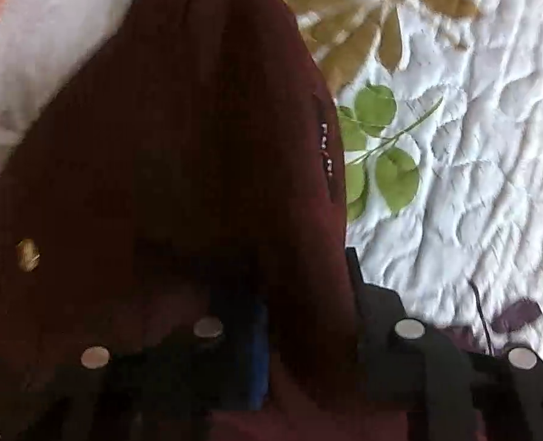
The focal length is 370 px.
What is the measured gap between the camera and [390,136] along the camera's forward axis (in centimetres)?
17.0

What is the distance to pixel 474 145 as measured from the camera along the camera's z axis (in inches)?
6.44

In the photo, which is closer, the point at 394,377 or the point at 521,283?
the point at 394,377

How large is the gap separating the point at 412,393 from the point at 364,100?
0.468 ft

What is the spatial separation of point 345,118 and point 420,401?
139mm

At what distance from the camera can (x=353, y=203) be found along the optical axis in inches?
6.92

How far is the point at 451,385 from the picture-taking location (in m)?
0.06

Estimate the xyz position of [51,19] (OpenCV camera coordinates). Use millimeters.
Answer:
(-165, -137, 207)

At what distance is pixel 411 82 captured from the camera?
167mm

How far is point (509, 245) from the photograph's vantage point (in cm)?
16.4

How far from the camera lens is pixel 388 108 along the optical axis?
0.556ft

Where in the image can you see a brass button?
(27, 252)

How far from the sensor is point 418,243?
17.2 cm

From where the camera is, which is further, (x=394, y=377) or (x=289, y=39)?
(x=289, y=39)

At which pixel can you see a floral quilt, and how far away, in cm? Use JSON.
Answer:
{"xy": [489, 165], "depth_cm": 16.3}

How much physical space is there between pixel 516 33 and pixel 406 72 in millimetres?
74

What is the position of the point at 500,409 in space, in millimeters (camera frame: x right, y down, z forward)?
(46, 42, 60)

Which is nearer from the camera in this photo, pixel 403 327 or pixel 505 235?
pixel 403 327
